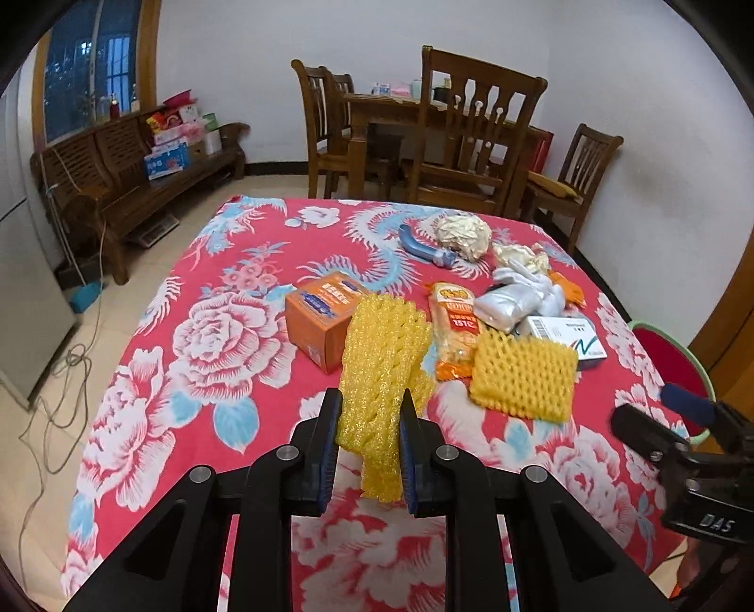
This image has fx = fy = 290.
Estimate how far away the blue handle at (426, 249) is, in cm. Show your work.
True span ~ 7.3 cm
Opposite edges: (398, 232), (453, 265)
Apparent span = sqrt((453 - 398)**2 + (265 - 232)**2) = 64 px
Distance = focal length * true span / apparent span = 290 * 7.3 / 64 = 33.1 cm
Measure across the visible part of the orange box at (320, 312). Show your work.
True span ~ 6.3 cm
Opposite edges: (304, 353), (337, 271)
Apparent span = sqrt((337 - 304)**2 + (353 - 271)**2) = 88 px
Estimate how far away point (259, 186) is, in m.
2.07
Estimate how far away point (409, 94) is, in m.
1.30
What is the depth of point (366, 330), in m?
0.13
